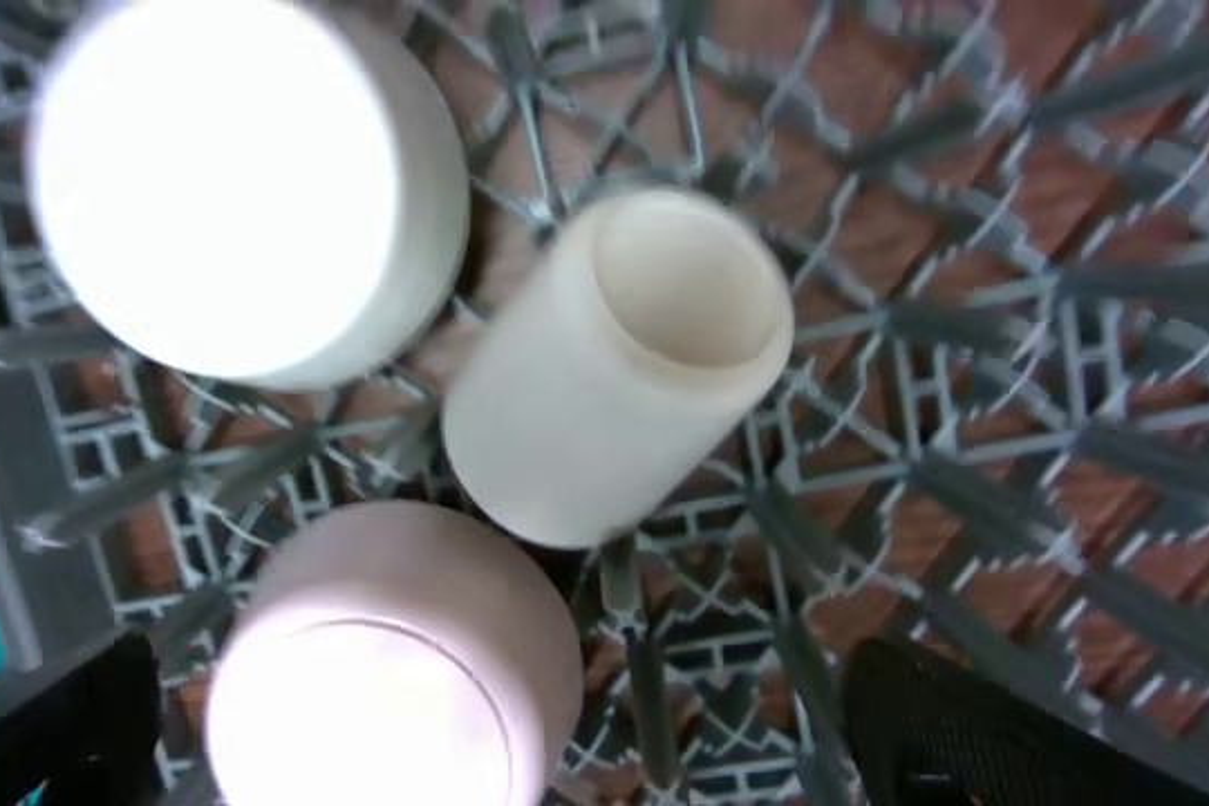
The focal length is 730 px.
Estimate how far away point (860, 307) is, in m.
0.242
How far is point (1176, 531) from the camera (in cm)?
22.7
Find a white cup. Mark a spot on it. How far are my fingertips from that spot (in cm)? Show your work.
Where the fingertips would meet: pixel (499, 666), depth ~ 9.5 cm
White cup: pixel (247, 171), depth ~ 17.4 cm
Ahead = object depth - fingertip depth = 17.4 - 9.5 = 7.9 cm
Right of the fingertips ~ -6.1 cm
Down from the fingertips ~ -9.0 cm
Total distance = sqrt(ahead**2 + right**2 + down**2) = sqrt(7.9**2 + (-6.1)**2 + (-9.0)**2) = 13.4 cm
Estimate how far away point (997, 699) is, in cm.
7.0
